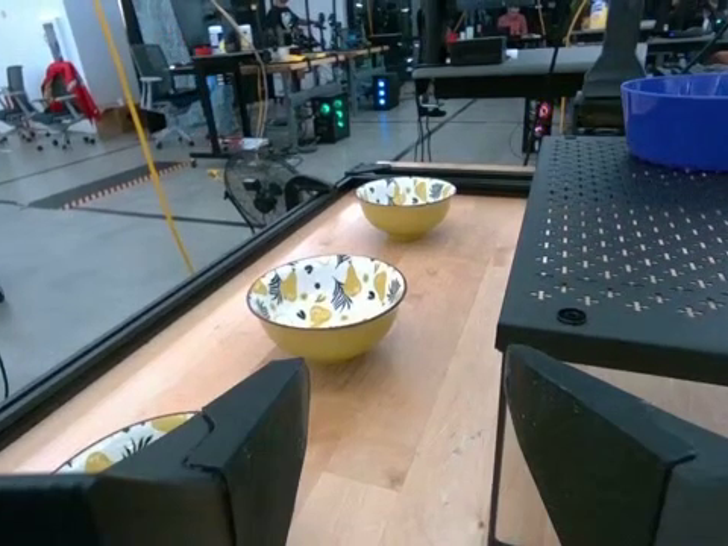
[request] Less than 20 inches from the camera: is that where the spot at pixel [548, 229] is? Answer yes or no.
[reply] Yes.
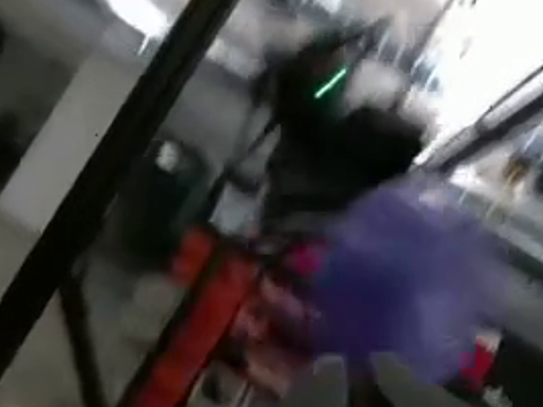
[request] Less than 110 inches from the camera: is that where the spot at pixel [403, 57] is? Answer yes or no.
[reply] No.
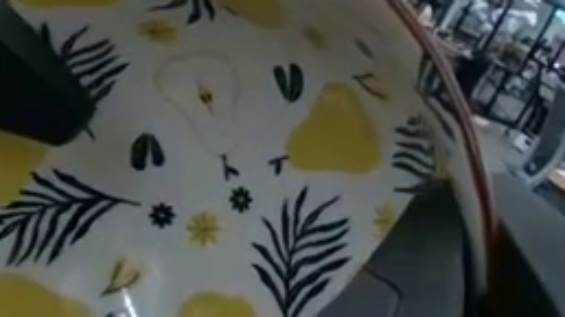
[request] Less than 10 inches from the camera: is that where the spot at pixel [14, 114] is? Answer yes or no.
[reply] Yes.
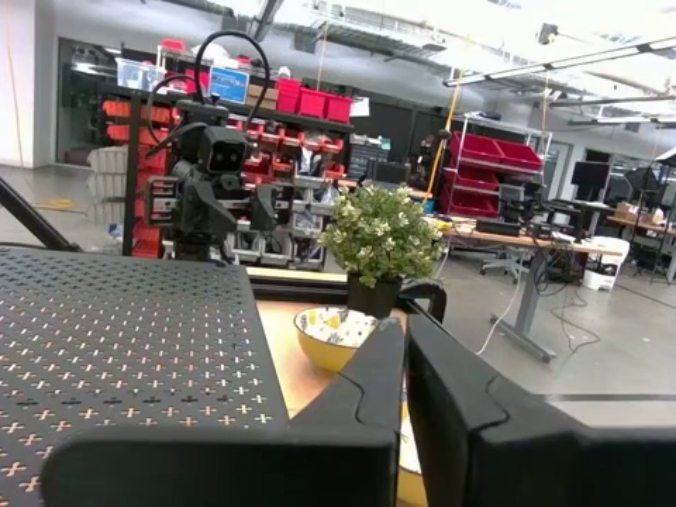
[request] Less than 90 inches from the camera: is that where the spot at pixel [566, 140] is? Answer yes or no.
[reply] No.
